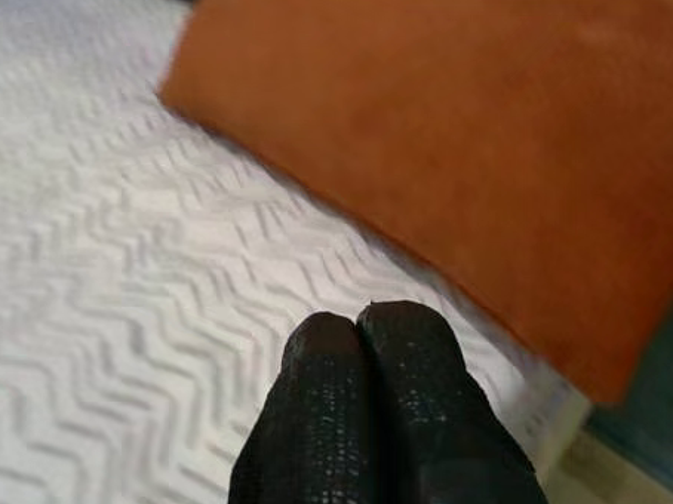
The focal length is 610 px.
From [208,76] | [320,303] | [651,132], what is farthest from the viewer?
[208,76]

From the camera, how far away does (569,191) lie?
34.4 centimetres

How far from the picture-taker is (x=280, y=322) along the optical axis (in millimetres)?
384

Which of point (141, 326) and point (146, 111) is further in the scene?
point (146, 111)

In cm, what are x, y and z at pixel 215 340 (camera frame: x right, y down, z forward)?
(-7.6, 5.5, 37.1)

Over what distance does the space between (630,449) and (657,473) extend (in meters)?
0.04

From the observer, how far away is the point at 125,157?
1.708 ft

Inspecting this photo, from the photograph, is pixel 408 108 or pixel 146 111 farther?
pixel 146 111

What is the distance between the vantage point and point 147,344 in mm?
367

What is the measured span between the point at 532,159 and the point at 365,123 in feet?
0.39

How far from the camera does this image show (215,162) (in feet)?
1.69

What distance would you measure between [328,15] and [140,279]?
235 millimetres

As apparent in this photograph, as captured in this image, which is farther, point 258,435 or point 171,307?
point 171,307

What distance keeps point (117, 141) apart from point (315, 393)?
0.53m

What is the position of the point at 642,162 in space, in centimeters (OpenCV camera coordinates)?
(16.5, -4.8, 33.1)

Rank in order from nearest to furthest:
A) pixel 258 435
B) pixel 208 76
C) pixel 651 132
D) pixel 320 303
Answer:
pixel 258 435, pixel 651 132, pixel 320 303, pixel 208 76

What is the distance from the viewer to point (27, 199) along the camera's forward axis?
0.48 m

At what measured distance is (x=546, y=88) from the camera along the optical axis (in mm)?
357

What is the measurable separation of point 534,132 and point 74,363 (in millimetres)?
305

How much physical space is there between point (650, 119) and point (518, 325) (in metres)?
0.14

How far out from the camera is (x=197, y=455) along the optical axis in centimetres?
31.5

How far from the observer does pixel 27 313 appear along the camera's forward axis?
0.39m

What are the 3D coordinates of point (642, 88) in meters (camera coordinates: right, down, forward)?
(0.167, -0.089, 0.336)
